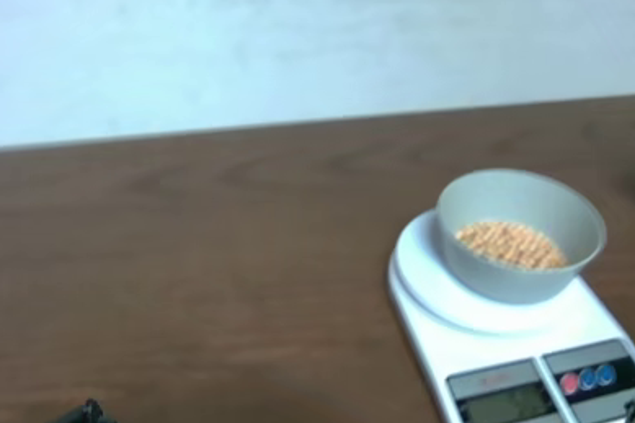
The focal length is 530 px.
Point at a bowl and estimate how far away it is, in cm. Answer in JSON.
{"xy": [497, 195], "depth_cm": 42.8}
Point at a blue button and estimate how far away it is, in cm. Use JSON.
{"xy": [606, 371], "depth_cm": 36.3}
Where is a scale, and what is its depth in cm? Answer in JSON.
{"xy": [537, 369], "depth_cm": 35.9}
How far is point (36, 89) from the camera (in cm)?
53.2
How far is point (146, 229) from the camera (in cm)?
46.9
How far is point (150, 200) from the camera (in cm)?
50.2
